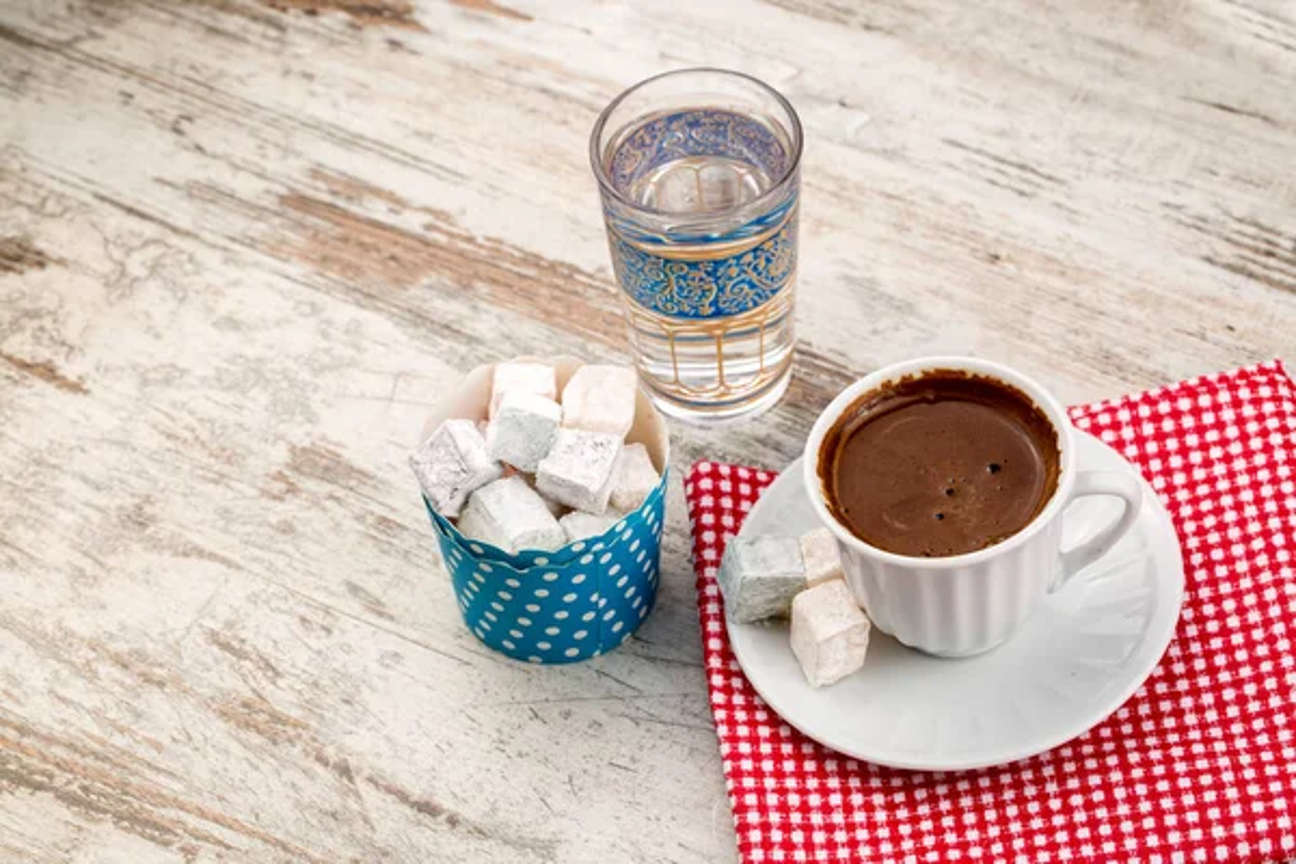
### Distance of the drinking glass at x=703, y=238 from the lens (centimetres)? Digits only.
65.8

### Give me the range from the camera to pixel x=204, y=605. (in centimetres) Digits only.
68.2

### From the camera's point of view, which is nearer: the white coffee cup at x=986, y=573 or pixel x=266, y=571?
white coffee cup at x=986, y=573

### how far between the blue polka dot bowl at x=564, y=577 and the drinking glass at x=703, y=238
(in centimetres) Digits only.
10.0

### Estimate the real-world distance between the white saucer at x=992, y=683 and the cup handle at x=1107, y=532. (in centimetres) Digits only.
4.8

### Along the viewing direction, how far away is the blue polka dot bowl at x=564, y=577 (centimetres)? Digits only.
62.5

